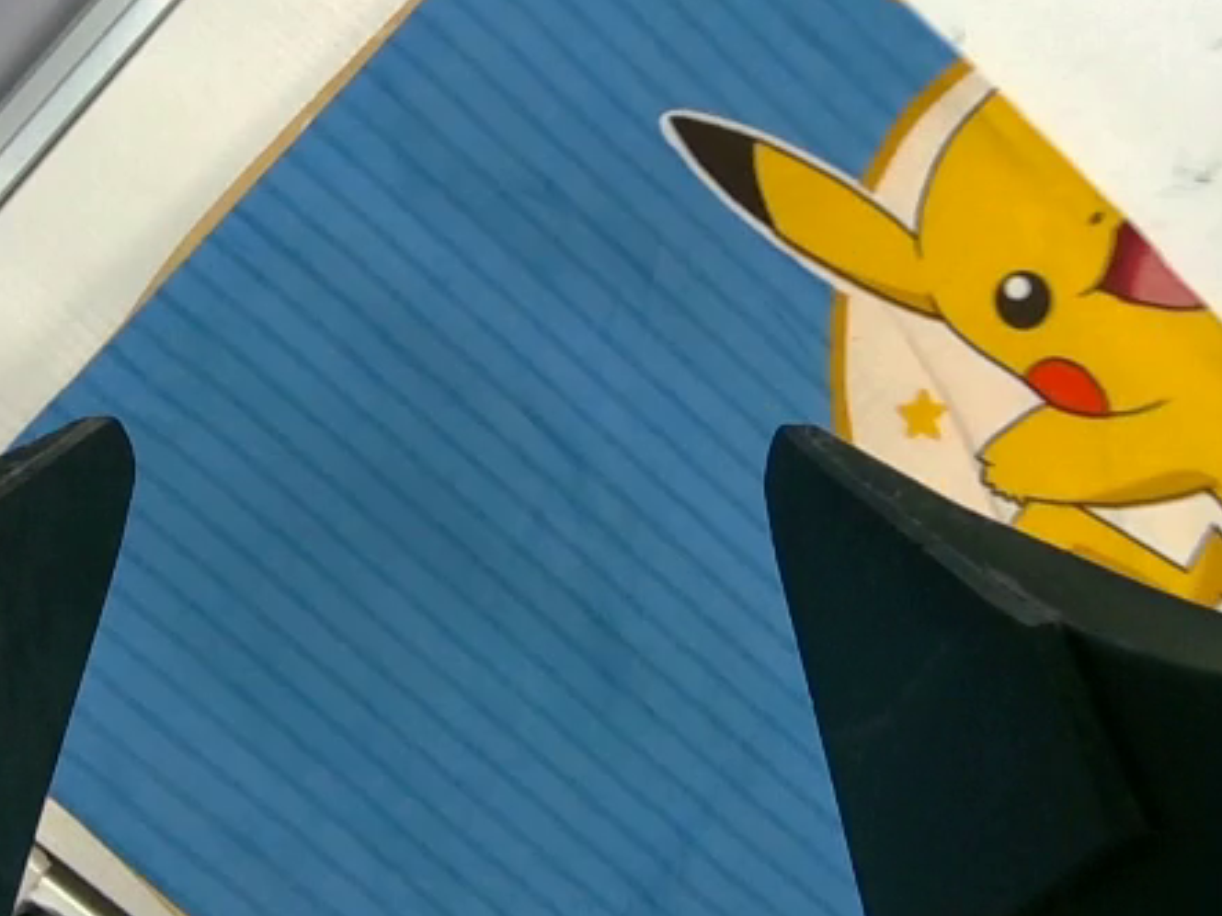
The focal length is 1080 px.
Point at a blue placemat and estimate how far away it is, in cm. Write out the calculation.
Location: (448, 688)
Edge pixels: (122, 335), (829, 398)
Size in the image = √((829 - 122)² + (398 - 335)²) = 710 px
Real size ≈ 22.1 cm
Distance = focal length × real size / size in the image = 1080 × 22.1 / 710 = 33.6 cm
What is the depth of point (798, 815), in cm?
34.8
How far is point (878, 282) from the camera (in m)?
0.34
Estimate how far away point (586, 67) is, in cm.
33.5
